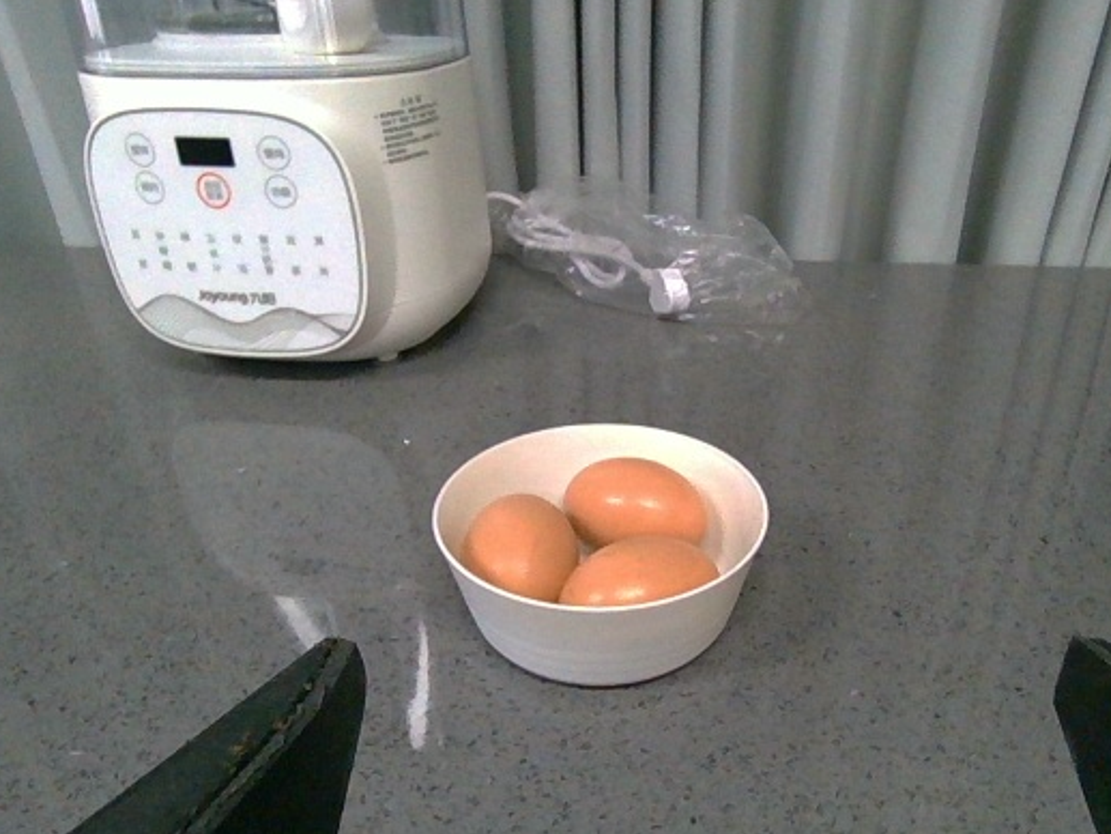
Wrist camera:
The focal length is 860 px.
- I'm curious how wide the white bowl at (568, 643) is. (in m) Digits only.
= 0.109
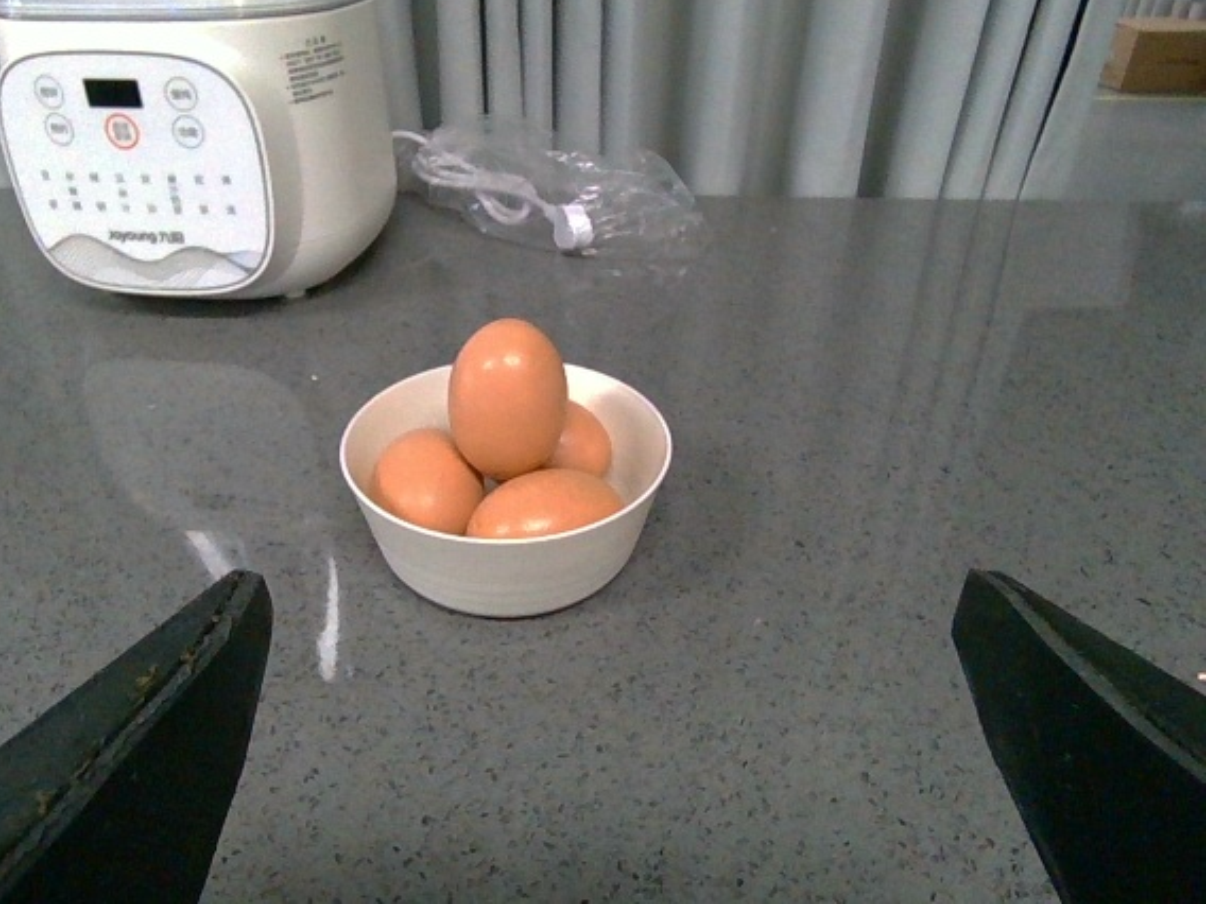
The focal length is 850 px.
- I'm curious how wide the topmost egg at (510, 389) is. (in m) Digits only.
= 0.042
